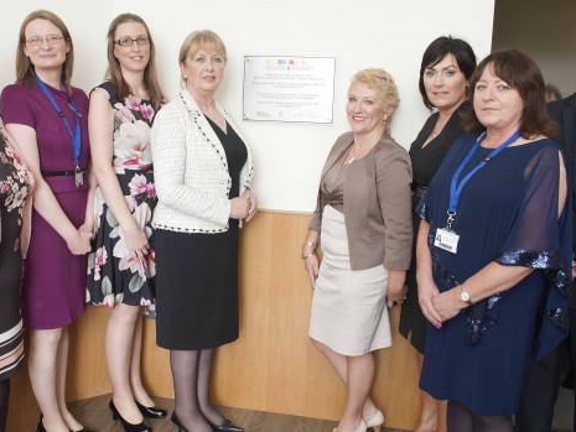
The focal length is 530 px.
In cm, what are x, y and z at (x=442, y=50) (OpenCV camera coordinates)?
(64, -68, 218)

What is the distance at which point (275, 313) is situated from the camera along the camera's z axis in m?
2.76

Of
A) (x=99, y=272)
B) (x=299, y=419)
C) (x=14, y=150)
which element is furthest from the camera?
(x=299, y=419)

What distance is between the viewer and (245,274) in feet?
9.03

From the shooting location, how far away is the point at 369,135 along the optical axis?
225 cm

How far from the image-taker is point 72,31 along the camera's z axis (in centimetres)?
267

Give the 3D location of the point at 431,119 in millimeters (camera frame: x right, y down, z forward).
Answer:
(631, -424, 2320)

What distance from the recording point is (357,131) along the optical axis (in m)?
2.25

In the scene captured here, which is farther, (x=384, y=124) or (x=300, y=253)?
(x=300, y=253)

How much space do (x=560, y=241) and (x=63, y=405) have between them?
88.8 inches

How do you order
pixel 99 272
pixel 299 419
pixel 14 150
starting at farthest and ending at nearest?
pixel 299 419
pixel 99 272
pixel 14 150

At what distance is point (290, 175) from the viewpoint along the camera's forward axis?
2.68 m

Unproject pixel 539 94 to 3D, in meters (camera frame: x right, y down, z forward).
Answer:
(0.80, -0.39, 1.69)

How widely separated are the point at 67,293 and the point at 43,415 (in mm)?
579

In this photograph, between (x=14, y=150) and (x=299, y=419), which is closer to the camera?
(x=14, y=150)

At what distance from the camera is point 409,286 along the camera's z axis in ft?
7.43

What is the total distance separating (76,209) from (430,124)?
158 centimetres

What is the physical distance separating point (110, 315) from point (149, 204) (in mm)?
599

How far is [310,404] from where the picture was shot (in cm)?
281

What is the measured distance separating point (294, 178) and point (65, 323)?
1.26 m

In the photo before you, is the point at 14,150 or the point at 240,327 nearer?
the point at 14,150

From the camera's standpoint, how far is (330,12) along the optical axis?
2.52m

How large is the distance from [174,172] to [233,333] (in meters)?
0.84
